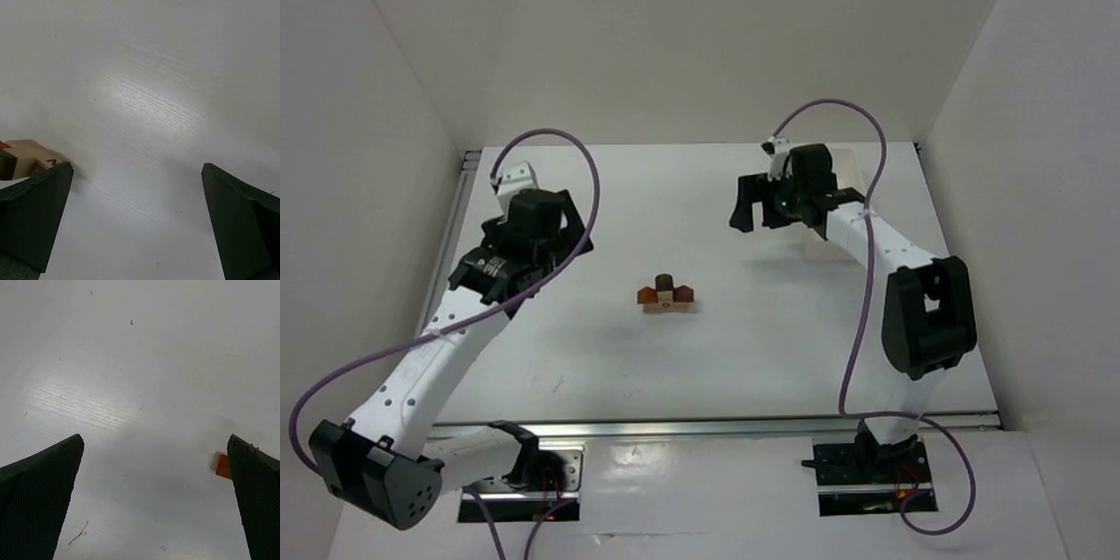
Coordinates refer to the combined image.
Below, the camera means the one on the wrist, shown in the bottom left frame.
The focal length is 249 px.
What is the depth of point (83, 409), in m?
0.37
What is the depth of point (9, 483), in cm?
8.1
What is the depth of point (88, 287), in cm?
38.3
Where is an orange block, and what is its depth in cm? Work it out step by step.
Position in the image: (222, 465)
Edge pixels: (220, 476), (225, 454)
Size in the image = √((225 − 220)² + (476 − 454)²) = 23 px
Physical size ≈ 3.1 cm
Depth = focal length × physical size ÷ size in the image = 249 × 3.1 ÷ 23 = 33.6 cm
